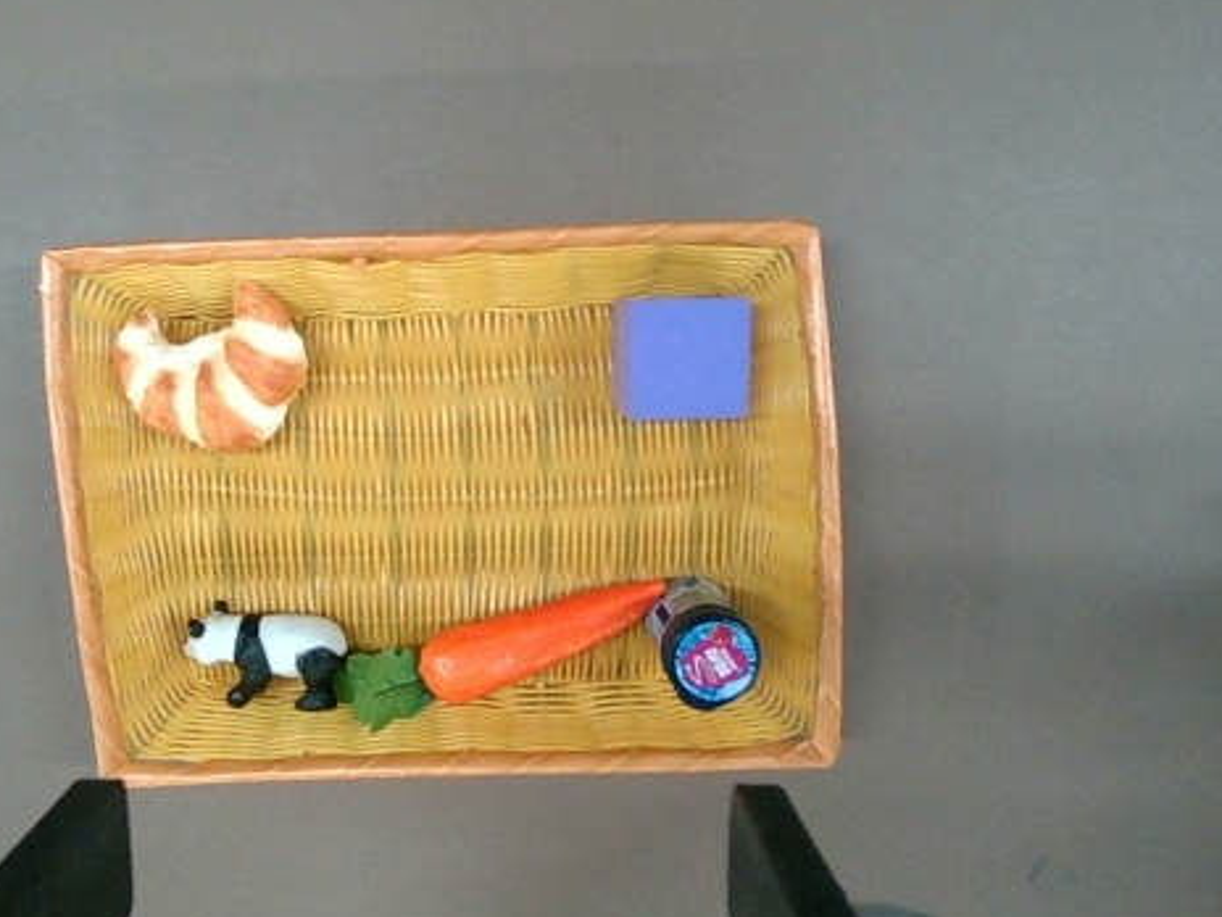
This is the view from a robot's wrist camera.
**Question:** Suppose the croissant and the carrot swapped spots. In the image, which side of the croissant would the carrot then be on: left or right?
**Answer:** left

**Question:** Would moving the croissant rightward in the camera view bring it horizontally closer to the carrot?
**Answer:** yes

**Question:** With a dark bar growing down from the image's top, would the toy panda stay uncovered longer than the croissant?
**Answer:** yes

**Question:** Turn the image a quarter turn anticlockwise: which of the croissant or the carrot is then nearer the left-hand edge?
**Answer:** the croissant

